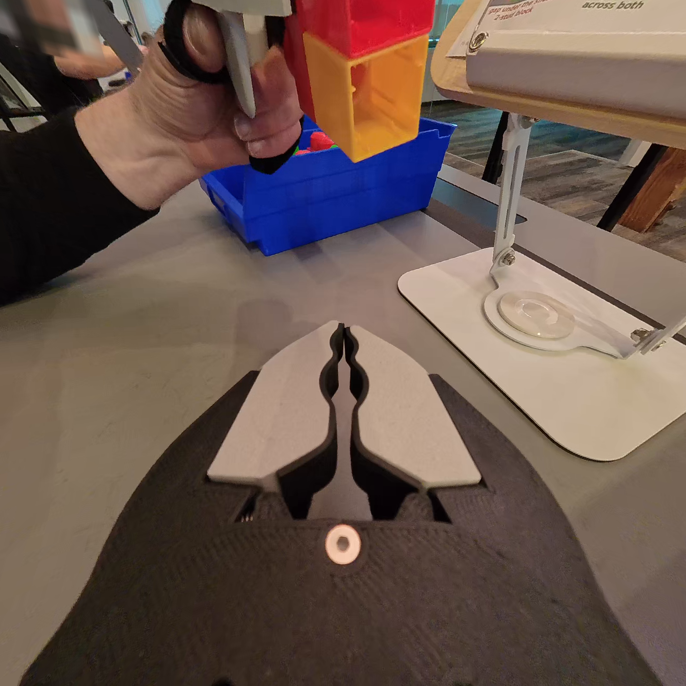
What distance separates point (197, 114) from the camera? Round it. Answer in a sentence. It's 20 centimeters away.
Give me the depth of the blue bin at (326, 200). Round it. Tell me briefly. 34 centimeters.
Compute the norm of the vector from the blue bin at (326, 200) to the white stand at (556, 371). Round it. Tell me briefly. Approximately 29 centimeters.
How far does the grey table at (148, 334) lie from the point of view of this shot? Round it. Answer in a sentence. The camera is 26 centimeters from the grey table at (148, 334).
What's the camera depth reading for the yellow block at (371, 93)? Round it. Tell me briefly. Estimated at 12 centimeters.
I need to know: is the white stand at (556, 371) nearer the camera than point (606, 168) is? Yes.
need distance the grey table at (148, 334) to the yellow block at (371, 93)
Round it. Tell me briefly. approx 25 centimeters
Judging from the image, how far is point (35, 665) from point (197, 114)? Round it. Tell me briefly. Around 27 centimeters.
